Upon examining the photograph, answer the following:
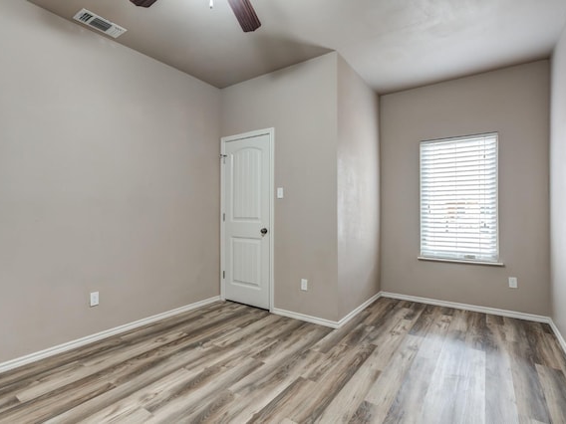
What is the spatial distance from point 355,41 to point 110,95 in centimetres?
236

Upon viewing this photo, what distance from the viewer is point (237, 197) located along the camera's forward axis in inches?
155

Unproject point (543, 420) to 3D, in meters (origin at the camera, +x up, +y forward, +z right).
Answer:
(-1.17, 1.81, 1.46)

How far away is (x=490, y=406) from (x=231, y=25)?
3361mm

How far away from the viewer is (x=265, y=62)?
3387 mm

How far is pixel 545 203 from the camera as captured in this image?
3.40 metres

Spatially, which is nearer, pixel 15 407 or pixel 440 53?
pixel 15 407

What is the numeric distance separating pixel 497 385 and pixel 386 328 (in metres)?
1.09

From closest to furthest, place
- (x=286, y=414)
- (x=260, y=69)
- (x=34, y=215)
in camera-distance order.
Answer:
(x=286, y=414) → (x=34, y=215) → (x=260, y=69)

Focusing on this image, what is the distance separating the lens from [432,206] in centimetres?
405

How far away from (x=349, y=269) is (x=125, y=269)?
2299 millimetres

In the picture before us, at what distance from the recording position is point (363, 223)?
12.5 ft

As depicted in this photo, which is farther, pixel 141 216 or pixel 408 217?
pixel 408 217

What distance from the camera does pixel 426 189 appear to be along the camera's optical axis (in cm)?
409

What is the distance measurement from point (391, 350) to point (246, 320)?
4.76 ft

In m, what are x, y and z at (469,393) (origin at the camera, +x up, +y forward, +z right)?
(-1.18, 2.07, 1.21)

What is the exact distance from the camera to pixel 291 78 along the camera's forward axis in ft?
11.5

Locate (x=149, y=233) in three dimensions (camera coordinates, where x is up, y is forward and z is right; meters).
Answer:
(-0.22, 3.22, -1.38)

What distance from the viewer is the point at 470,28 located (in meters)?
2.79

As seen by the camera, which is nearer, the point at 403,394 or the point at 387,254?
the point at 403,394

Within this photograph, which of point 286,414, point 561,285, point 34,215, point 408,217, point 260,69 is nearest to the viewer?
point 286,414

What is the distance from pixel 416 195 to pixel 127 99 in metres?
3.56

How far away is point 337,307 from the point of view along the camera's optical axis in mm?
3189
